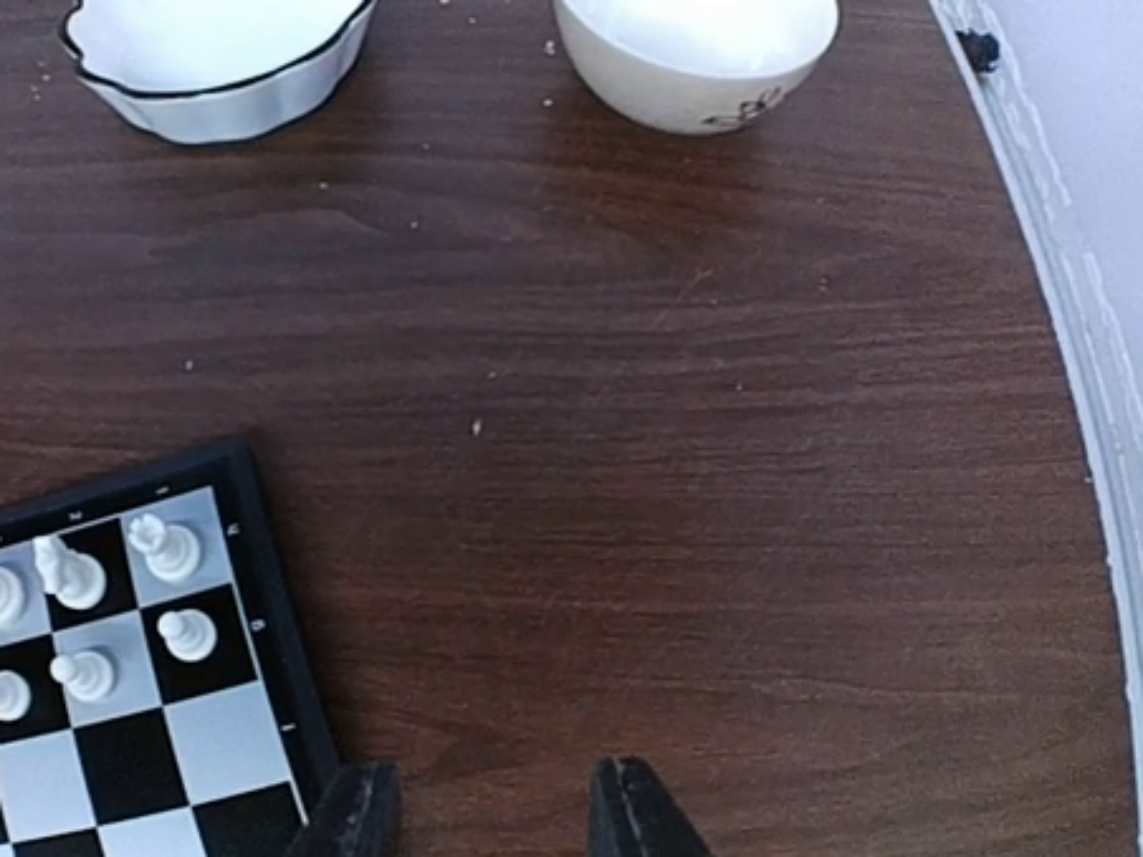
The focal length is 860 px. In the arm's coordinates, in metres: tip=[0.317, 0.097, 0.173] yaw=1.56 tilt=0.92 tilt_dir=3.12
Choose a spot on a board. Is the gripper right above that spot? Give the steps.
Board: at (117, 827)
Where the gripper would land: (489, 788)
Error right in the picture ~ -0.111 m
Error up in the picture ~ -0.019 m
Picture right, in the arm's axes = (cos(yaw), sin(yaw)) = (cos(1.56), sin(1.56)) = (0.011, 1.000)
Picture up, in the arm's axes = (-sin(yaw), cos(yaw)) = (-1.000, 0.011)
Move = error right * picture right + error up * picture up = -0.111 * (0.011, 1.000) + (-0.019) * (-1.000, 0.011) = (0.018, -0.111) m
Goal = tip + move = (0.317, 0.097) + (0.018, -0.111) = (0.335, -0.014) m
Distance to move = sqrt(0.018**2 + (-0.111)**2) = 0.112 m
Lined up (within 0.02 m)? 0.112 >= 0.02, so no
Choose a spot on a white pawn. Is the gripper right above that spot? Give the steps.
White pawn: at (72, 575)
Where the gripper would land: (489, 788)
Error right in the picture ~ -0.125 m
Error up in the picture ~ 0.056 m
Picture right, in the arm's axes = (cos(yaw), sin(yaw)) = (cos(1.56), sin(1.56)) = (0.011, 1.000)
Picture up, in the arm's axes = (-sin(yaw), cos(yaw)) = (-1.000, 0.011)
Move = error right * picture right + error up * picture up = -0.125 * (0.011, 1.000) + 0.056 * (-1.000, 0.011) = (-0.057, -0.124) m
Goal = tip + move = (0.317, 0.097) + (-0.057, -0.124) = (0.260, -0.027) m
Distance to move = sqrt((-0.057)**2 + (-0.124)**2) = 0.136 m
Lined up (within 0.02 m)? 0.136 >= 0.02, so no
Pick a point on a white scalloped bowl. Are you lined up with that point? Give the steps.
White scalloped bowl: at (218, 31)
Where the gripper would land: (489, 788)
Error right in the picture ~ -0.121 m
Error up in the picture ~ 0.311 m
Picture right, in the arm's axes = (cos(yaw), sin(yaw)) = (cos(1.56), sin(1.56)) = (0.011, 1.000)
Picture up, in the arm's axes = (-sin(yaw), cos(yaw)) = (-1.000, 0.011)
Move = error right * picture right + error up * picture up = -0.121 * (0.011, 1.000) + 0.311 * (-1.000, 0.011) = (-0.312, -0.118) m
Goal = tip + move = (0.317, 0.097) + (-0.312, -0.118) = (0.005, -0.021) m
Distance to move = sqrt((-0.312)**2 + (-0.118)**2) = 0.334 m
Lined up (within 0.02 m)? 0.334 >= 0.02, so no
